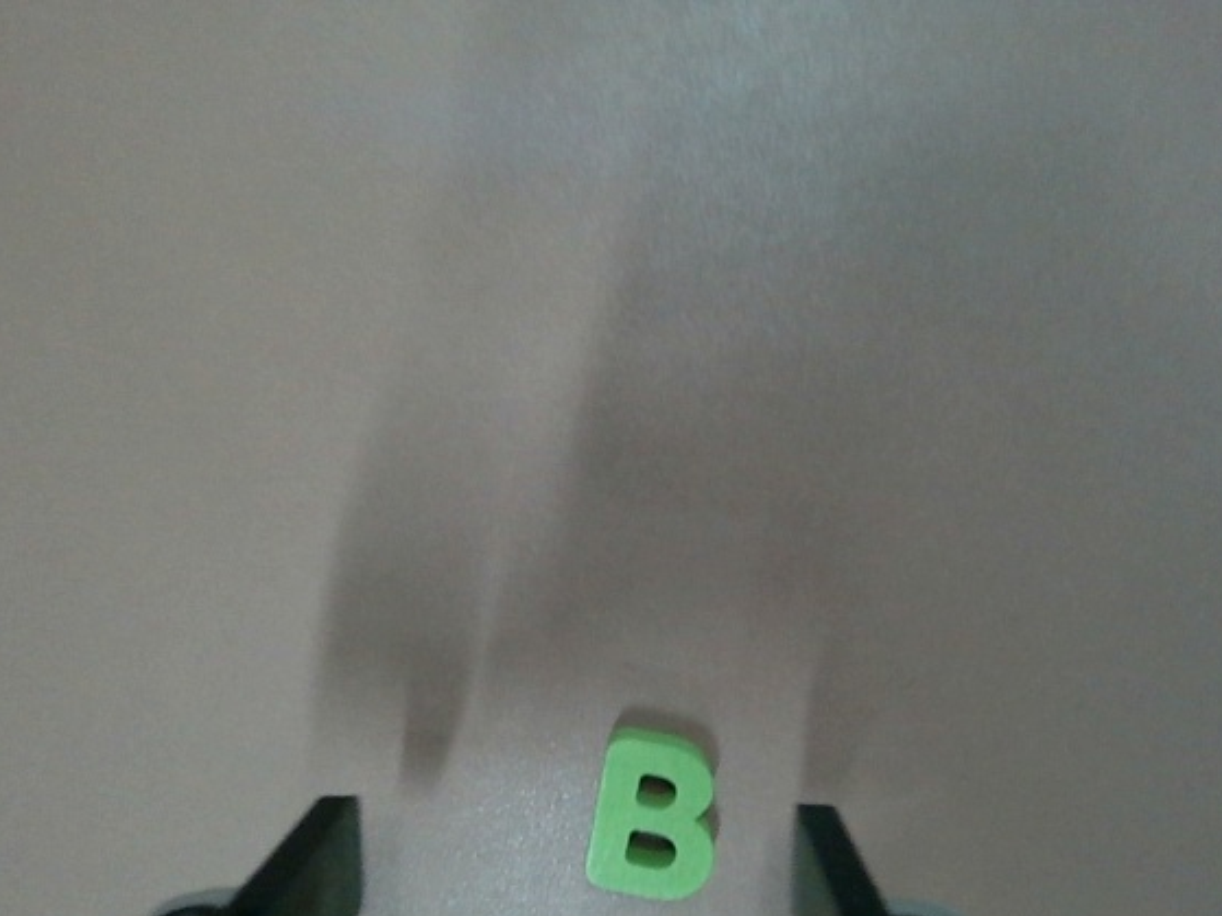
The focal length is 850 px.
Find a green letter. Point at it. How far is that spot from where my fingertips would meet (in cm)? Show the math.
Where the fingertips would meet: pixel (576, 854), depth ~ 16.4 cm
Green letter: pixel (650, 847), depth ~ 17.4 cm
Forward = object depth - fingertip depth = 17.4 - 16.4 = 1.0 cm
Right of the fingertips ~ 1.5 cm
Down from the fingertips ~ 0.2 cm
Distance = sqrt(forward**2 + right**2 + down**2) = sqrt(1.0**2 + 1.5**2 + 0.2**2) = 1.8 cm
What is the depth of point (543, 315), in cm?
17.2
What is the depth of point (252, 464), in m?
0.18
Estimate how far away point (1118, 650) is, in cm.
16.8
